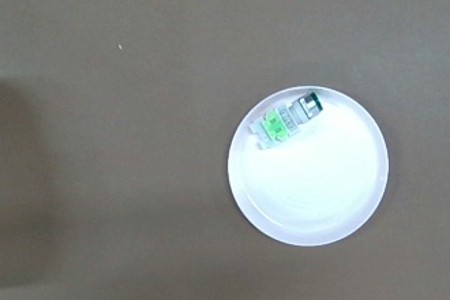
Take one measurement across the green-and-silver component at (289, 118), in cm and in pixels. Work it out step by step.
Physical size ≈ 8.1 cm
Endpoints: (257, 135), (321, 102)
Size in the image = √((321 − 257)² + (135 − 102)²) = 72 px
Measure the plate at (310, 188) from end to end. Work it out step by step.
Physical size ≈ 18.5 cm
Endpoints: (308, 86), (308, 246)
Size in the image = 246 − 86 = 160 px
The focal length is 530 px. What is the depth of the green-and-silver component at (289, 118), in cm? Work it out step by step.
Depth = focal length × physical size / size in the image = 530 × 8.1 / 72 = 59.6 cm
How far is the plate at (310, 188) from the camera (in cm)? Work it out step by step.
Depth = focal length × physical size / size in the image = 530 × 18.5 / 160 = 61.3 cm
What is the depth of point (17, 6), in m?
0.62
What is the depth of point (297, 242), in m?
0.62
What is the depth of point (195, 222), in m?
0.64
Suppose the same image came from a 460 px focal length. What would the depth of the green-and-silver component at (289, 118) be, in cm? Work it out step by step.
Depth = focal length × physical size / size in the image = 460 × 8.1 / 72 = 51.8 cm
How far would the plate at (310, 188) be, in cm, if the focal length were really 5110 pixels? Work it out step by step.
Depth = focal length × physical size / size in the image = 5110 × 18.5 / 160 = 590.8 cm
